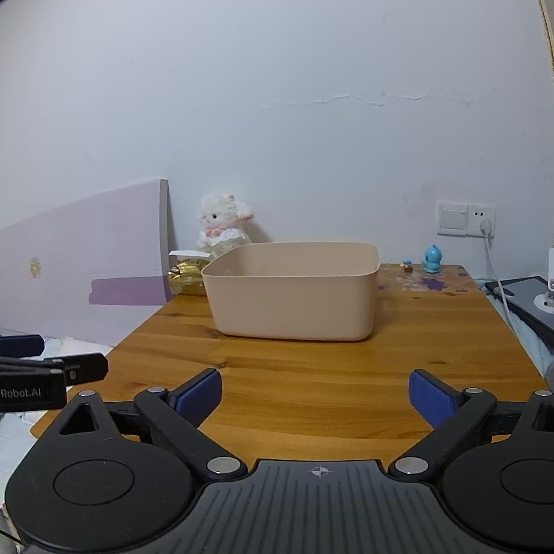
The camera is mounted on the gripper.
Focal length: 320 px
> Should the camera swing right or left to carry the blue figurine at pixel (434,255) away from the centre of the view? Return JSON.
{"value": "left"}
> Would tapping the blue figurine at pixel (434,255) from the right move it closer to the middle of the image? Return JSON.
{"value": "yes"}
